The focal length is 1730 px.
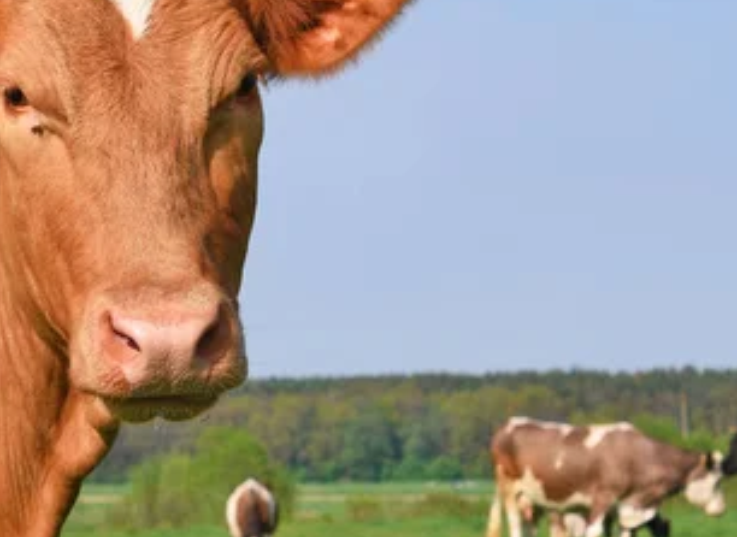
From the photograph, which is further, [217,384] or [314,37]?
[314,37]

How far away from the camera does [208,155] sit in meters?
3.94

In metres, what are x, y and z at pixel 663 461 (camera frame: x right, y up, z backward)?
(5.64, -3.69, -32.89)

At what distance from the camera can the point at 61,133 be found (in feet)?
12.8

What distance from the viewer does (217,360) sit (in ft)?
11.7

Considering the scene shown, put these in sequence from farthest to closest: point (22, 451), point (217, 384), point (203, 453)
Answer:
point (203, 453) → point (22, 451) → point (217, 384)

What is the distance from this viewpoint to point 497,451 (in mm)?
33723

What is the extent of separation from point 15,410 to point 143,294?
3.10 ft

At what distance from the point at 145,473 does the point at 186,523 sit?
807 centimetres

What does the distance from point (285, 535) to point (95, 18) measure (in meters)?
40.7

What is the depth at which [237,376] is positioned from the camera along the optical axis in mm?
3605

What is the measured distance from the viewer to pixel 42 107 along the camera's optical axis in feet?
12.9

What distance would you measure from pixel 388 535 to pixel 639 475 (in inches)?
354

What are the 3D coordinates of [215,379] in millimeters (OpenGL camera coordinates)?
(-315, -228, -3556)

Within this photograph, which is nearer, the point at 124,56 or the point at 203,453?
the point at 124,56

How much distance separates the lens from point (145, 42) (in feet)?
12.8

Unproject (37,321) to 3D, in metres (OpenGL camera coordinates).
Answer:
(-0.82, -0.13, -4.29)

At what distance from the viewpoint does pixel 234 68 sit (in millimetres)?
4016

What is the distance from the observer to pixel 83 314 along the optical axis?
3.72 meters

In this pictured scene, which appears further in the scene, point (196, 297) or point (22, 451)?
point (22, 451)

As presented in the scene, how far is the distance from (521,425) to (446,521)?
42.9ft

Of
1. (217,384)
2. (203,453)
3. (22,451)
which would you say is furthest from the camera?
(203,453)

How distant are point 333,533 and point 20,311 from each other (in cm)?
4000
